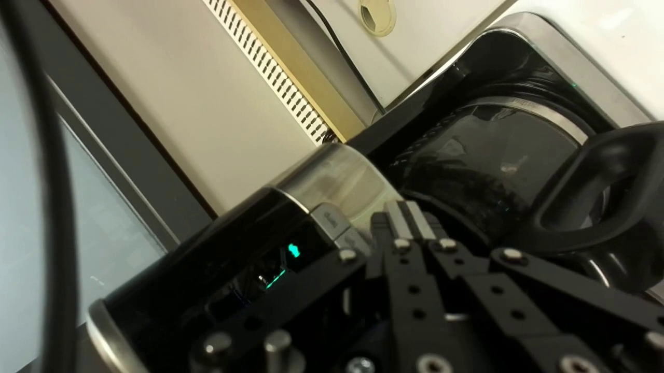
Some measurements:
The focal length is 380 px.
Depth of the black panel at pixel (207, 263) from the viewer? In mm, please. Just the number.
151
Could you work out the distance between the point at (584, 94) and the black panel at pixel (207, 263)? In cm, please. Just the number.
27.5
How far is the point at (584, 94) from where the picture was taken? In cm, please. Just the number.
27.0
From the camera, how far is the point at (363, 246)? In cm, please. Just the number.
16.8
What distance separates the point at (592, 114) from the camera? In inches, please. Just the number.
10.7
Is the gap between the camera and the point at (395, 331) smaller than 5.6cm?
no
